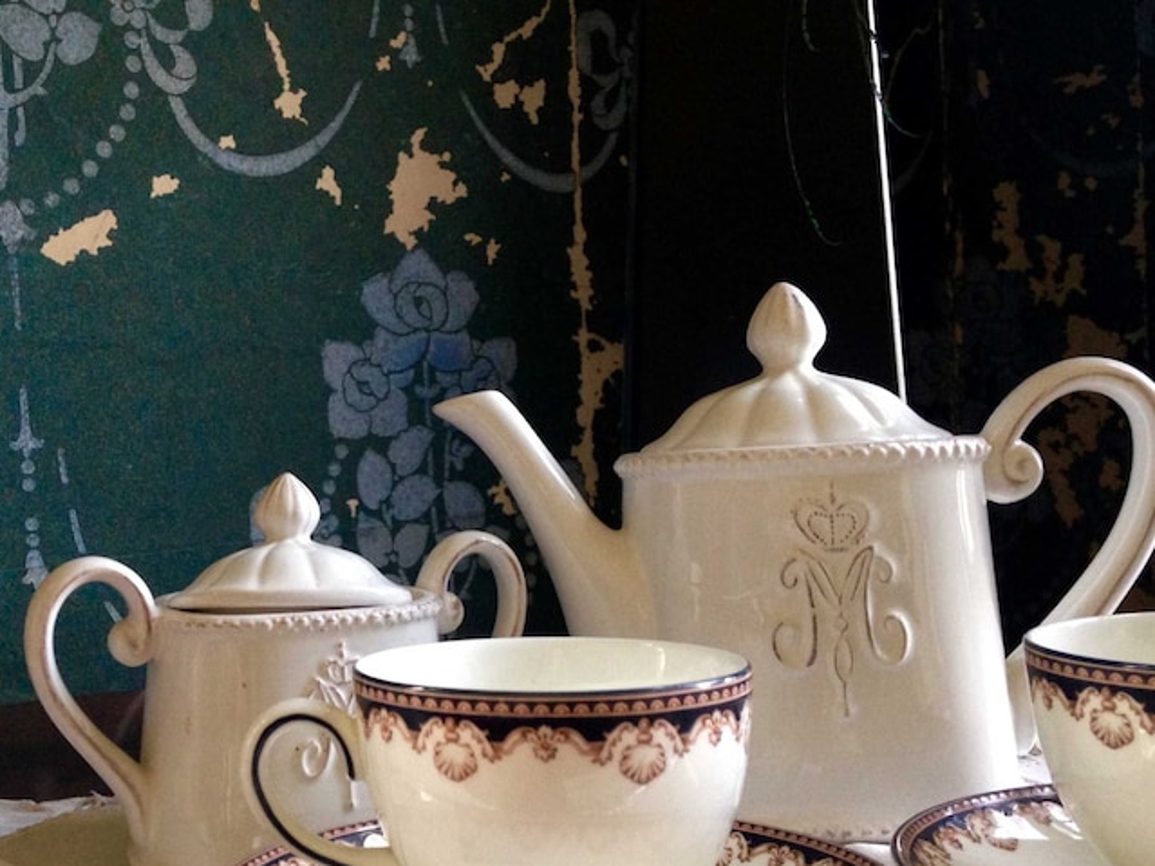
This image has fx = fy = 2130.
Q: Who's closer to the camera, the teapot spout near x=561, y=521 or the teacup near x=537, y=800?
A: teacup
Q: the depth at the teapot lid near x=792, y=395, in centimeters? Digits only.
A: 64.9
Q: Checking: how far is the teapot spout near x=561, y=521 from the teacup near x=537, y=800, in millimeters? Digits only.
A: 192
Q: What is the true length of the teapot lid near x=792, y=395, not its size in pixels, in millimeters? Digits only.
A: 91
